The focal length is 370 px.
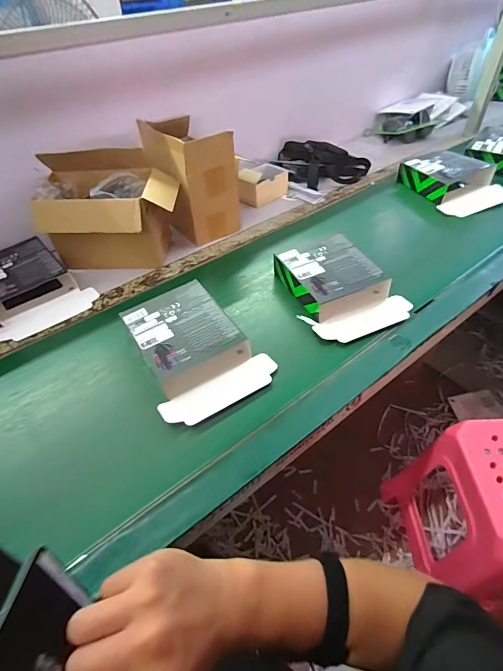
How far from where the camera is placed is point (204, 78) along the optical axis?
3.284 ft

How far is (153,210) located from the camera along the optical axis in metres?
0.782

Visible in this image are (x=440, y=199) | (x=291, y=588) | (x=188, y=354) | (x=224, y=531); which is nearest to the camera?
(x=291, y=588)

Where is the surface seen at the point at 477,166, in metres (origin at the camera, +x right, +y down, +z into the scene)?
(0.624, -0.467, 1.044)

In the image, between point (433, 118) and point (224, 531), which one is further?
point (433, 118)

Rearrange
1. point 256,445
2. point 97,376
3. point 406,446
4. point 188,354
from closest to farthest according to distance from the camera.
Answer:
point 256,445 < point 188,354 < point 97,376 < point 406,446

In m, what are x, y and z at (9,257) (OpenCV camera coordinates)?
(-0.519, -0.166, 0.799)

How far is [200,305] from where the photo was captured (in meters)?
0.662

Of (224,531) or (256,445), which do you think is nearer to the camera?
(256,445)

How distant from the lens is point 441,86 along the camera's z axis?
160.5cm

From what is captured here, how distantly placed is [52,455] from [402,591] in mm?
494

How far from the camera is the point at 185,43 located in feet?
3.041

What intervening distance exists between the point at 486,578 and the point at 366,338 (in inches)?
21.40

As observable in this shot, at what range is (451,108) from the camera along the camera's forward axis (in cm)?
146.5

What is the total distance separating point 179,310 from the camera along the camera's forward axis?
662 mm

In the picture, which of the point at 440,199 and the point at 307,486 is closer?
the point at 440,199

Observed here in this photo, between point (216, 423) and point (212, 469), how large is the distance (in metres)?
0.073

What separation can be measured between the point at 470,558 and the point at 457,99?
5.176ft

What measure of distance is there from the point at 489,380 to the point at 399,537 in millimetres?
813

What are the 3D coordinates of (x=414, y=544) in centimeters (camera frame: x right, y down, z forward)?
(43.3, 55.5, 97.5)

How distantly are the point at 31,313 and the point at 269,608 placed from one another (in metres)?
0.705

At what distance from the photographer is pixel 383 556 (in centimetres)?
109.4

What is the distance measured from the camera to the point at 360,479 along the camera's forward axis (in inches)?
50.31
